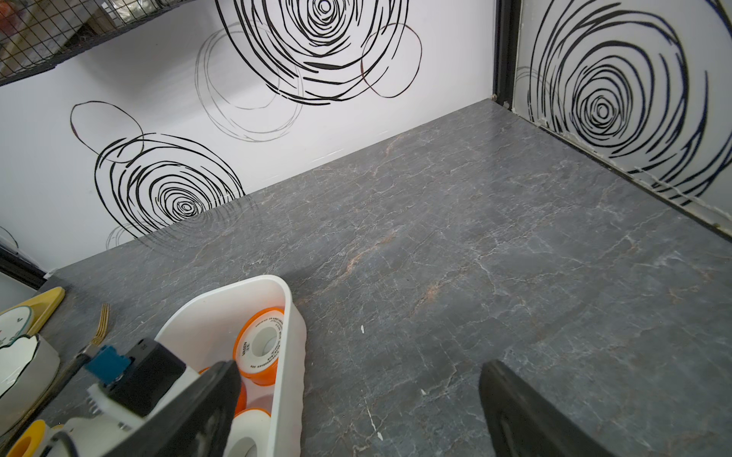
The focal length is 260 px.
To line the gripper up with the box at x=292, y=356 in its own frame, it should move 6.1 centimeters to the left and 11.3 centimeters down.
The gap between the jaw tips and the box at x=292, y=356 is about 16.0 centimeters.
